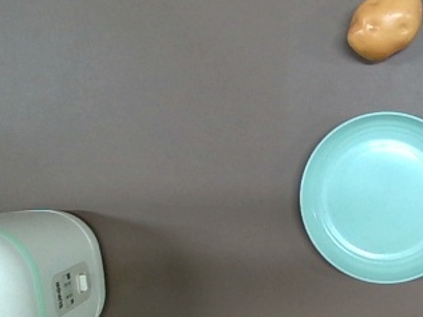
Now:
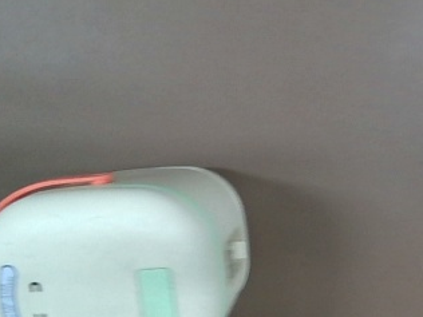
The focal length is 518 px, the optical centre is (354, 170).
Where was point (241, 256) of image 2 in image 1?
[85, 288]
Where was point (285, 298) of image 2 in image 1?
out of view
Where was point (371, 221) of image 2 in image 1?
[218, 255]
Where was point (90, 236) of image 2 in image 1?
out of view
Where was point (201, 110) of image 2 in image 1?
[63, 159]
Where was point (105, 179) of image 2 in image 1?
out of view
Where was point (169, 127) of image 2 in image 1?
[35, 175]
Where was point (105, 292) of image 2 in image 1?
out of view
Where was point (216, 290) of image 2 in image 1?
out of view
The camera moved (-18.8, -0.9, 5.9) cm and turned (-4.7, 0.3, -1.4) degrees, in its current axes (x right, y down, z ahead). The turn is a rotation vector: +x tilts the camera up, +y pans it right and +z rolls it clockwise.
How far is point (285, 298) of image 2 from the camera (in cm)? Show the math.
In image 1: out of view, so can't triangulate
Estimated depth ≈ 58.1 cm
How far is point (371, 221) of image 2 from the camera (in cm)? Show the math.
In image 1: (218, 255)
Lens distortion: small
With the camera's turn undone = (218, 255) rotated by (4.7, -0.3, 1.4) degrees = (215, 209)
Disparity in x = 215 - 371 = -156 px
Pixels from centre = 215 - 354 = -139 px
Depth = (focal length * move right - pixels from centre * move ahead) / disparity = (518 * (-18.8) - (-139) * 5.9) / (-156) = (-9738.4 - (-820.1)) / (-156) = -8918.3 / (-156) = 57.2 cm
